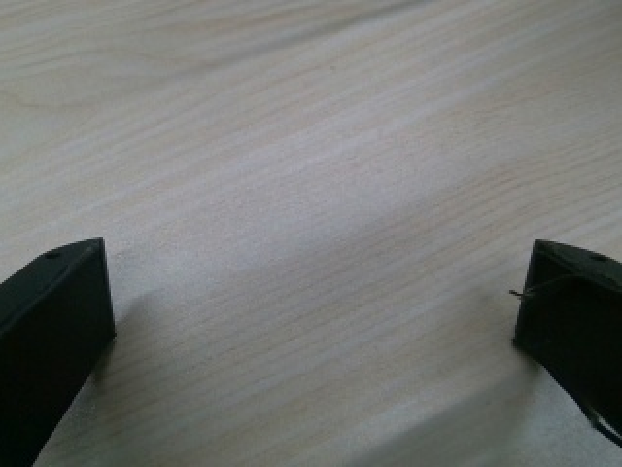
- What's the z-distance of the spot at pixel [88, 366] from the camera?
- Approximately 7.6 cm
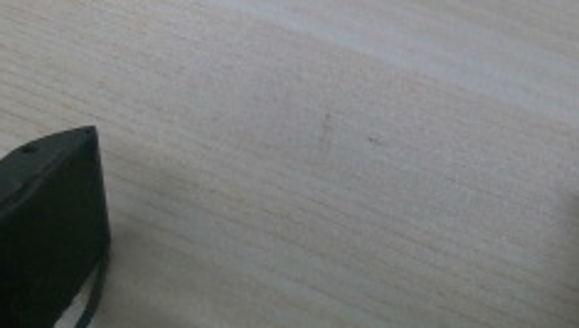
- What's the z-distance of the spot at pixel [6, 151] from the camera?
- Approximately 10.7 cm
